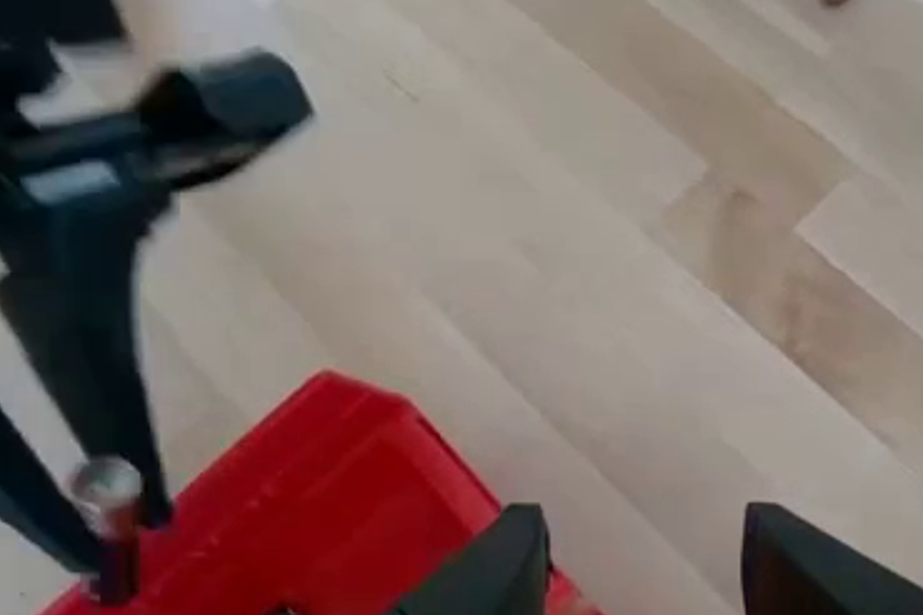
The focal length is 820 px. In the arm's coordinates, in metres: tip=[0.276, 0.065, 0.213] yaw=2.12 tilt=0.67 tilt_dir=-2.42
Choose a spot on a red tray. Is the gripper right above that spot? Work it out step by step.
Red tray: at (333, 506)
Going straight down, the gripper lands at: (675, 612)
Error right in the picture ≈ -0.127 m
Error up in the picture ≈ 0.038 m
Picture right, in the arm's axes = (cos(yaw), sin(yaw)) = (cos(2.12), sin(2.12)) = (-0.522, 0.853)
Picture up, in the arm's axes = (-sin(yaw), cos(yaw)) = (-0.853, -0.522)
Move = error right × picture right + error up × picture up = -0.127 × (-0.522, 0.853) + 0.038 × (-0.853, -0.522) = (0.034, -0.128) m
Target = tip + move = (0.276, 0.065) + (0.034, -0.128) = (0.310, -0.063) m
Distance to move = √(0.034² + (-0.128)²) = 0.132 m
Lined up (within 0.02 m)? 0.132 ≥ 0.02, so no
